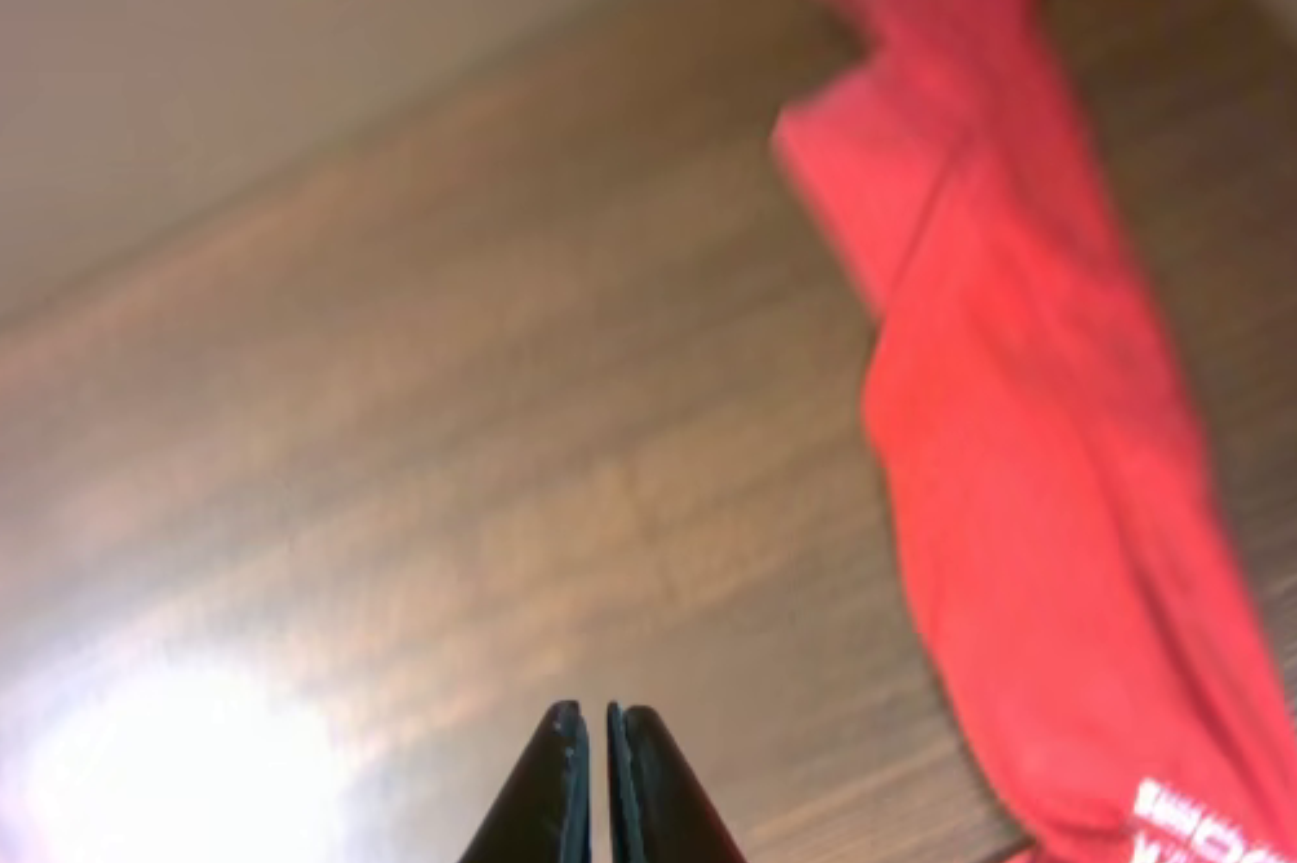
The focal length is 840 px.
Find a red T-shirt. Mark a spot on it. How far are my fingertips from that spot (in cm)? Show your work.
Where the fingertips would meet: pixel (613, 742), depth ≈ 9.5 cm
Red T-shirt: pixel (1037, 489), depth ≈ 43.6 cm
Forward = object depth - fingertip depth = 43.6 - 9.5 = 34.1 cm
Right of the fingertips ≈ 22.1 cm
Down from the fingertips ≈ -0.6 cm
Distance = √(forward² + right² + down²) = √(34.1² + 22.1² + (-0.6)²) = 40.6 cm
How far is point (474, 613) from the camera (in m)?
0.490
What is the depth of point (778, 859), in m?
0.434
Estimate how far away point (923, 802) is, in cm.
43.0
